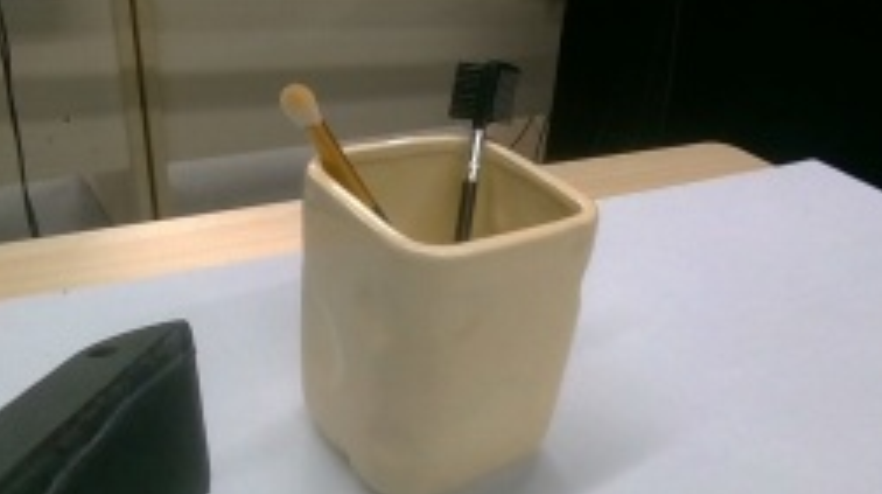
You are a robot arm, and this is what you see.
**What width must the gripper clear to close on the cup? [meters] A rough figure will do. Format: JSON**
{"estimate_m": 0.10}

